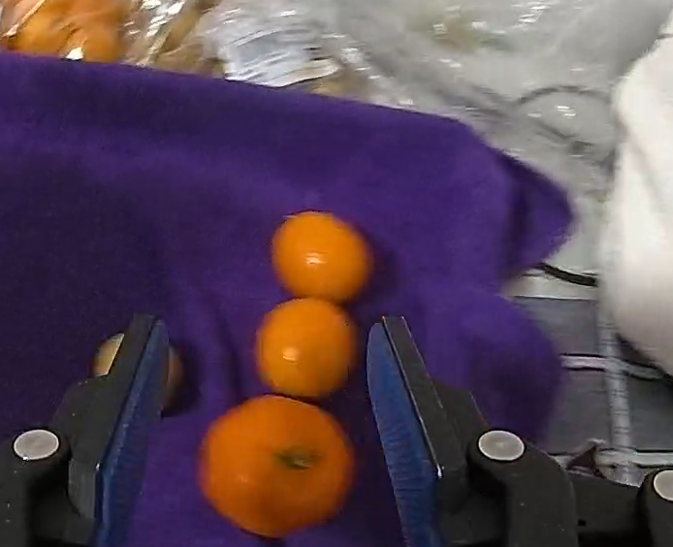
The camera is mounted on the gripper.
The point at [340, 134] is at a depth of 24.3cm.
Taking depth into account, the point at [316, 332] and the point at [558, 337] are 10.3cm apart.
From the point at [340, 134] to the point at [467, 127] it is 5.4cm.
Between the point at [558, 337] and the point at [325, 93], the one closer to the camera is the point at [558, 337].
In this image, the depth of the point at [335, 173] is roughly 24.8cm.
